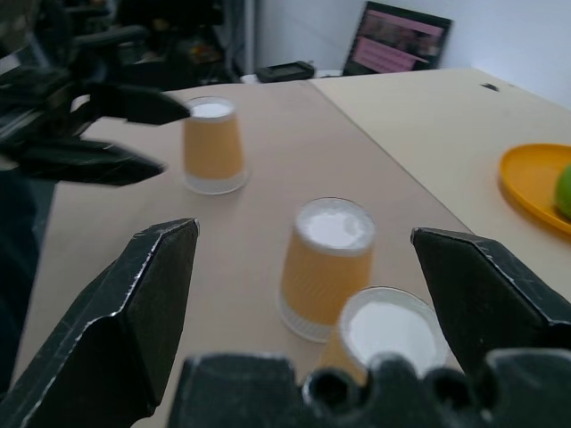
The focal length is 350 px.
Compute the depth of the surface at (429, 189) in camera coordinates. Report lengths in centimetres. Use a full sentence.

The camera is separated from the surface at (429, 189) by 43.6 cm.

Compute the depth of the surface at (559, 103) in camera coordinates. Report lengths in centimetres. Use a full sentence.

The camera is separated from the surface at (559, 103) by 61.5 cm.

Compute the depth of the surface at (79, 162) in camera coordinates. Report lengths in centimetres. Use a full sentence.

The camera is separated from the surface at (79, 162) by 19.8 cm.

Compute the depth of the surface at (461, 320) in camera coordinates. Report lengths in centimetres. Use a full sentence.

The camera is separated from the surface at (461, 320) by 7.8 cm.

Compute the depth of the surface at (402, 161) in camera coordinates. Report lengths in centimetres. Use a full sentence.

The camera is separated from the surface at (402, 161) by 48.9 cm.

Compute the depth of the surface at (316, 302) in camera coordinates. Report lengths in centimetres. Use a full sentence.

The camera is separated from the surface at (316, 302) by 24.6 cm.

